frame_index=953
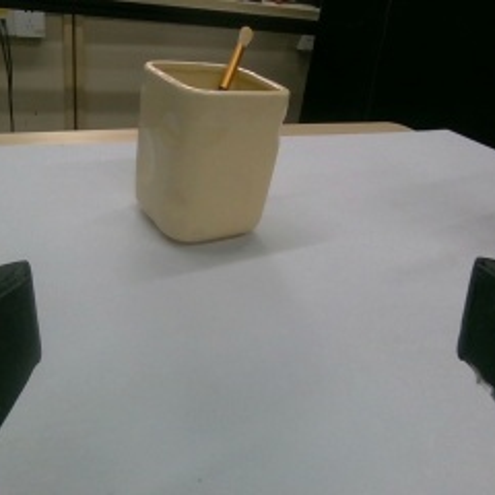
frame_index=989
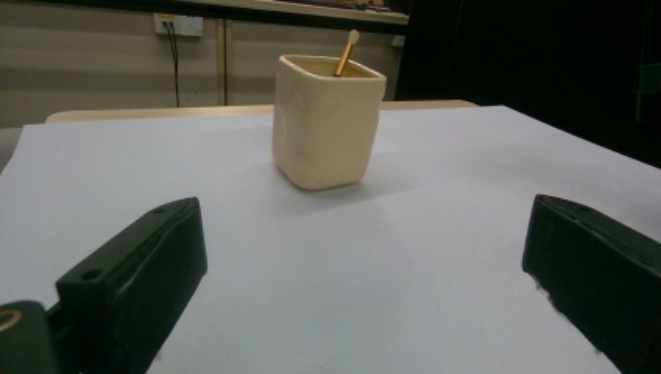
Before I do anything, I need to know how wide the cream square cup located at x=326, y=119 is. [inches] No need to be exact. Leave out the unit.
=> 4
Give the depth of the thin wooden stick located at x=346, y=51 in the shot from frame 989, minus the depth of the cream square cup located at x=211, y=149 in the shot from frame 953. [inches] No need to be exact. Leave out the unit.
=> 2
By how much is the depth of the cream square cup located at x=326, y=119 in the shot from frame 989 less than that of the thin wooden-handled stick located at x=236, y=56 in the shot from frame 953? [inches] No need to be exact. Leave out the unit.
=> 2
